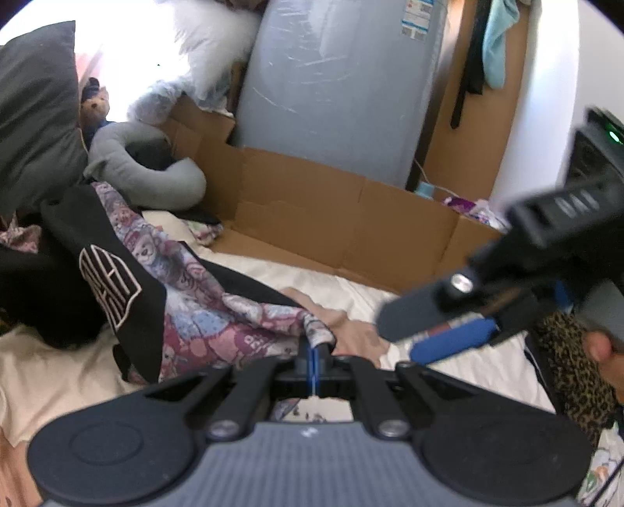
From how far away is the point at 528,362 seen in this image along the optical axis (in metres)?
0.396

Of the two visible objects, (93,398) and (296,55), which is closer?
(93,398)

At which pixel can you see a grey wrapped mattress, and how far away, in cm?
(331, 89), 52.8 cm

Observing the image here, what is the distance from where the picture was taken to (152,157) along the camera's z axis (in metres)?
0.518

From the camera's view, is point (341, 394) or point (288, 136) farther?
point (288, 136)

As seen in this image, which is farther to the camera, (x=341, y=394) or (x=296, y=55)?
(x=296, y=55)

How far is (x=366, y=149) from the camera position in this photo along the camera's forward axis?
57.0cm

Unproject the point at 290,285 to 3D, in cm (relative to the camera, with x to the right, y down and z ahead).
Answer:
(-2.9, 2.0, 44.9)

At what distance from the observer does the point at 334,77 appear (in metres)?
0.516

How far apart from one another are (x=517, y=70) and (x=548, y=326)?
2.491ft

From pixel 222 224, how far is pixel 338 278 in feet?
1.157

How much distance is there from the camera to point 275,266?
1.587ft

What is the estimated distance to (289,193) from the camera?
0.614 metres

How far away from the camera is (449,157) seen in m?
0.728

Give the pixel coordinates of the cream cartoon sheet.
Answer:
(58, 374)

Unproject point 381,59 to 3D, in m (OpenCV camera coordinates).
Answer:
(0.152, -0.451, 0.477)

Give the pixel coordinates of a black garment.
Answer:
[128,280]

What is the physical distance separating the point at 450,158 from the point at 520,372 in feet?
2.027

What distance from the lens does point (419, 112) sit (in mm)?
526

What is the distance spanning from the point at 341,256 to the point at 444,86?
600 mm
